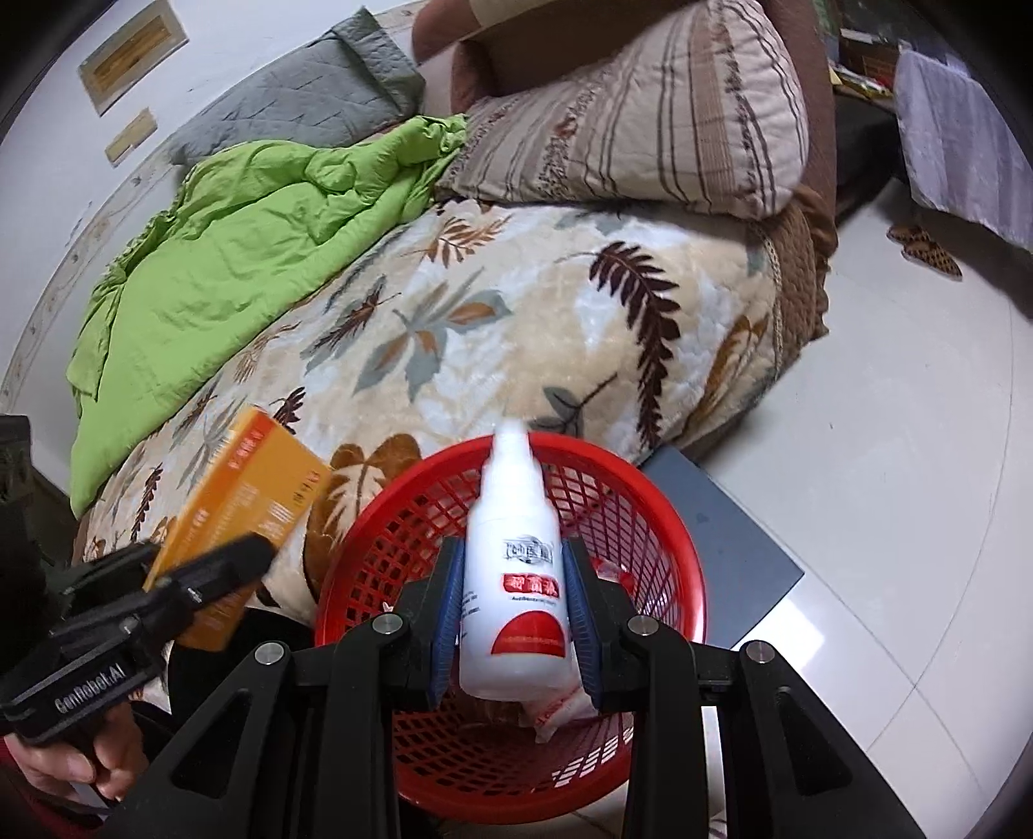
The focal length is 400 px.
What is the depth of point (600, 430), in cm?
30.0
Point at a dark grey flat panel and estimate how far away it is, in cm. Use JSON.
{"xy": [724, 530], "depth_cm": 32.2}
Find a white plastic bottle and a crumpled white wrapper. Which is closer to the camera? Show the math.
White plastic bottle: at (514, 568), depth: about 10.0 cm
Crumpled white wrapper: at (556, 710), depth: about 21.9 cm
Comparison: 10.0 < 21.9
Closer to the camera: white plastic bottle
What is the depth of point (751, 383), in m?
0.398
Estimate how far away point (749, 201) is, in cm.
25.2
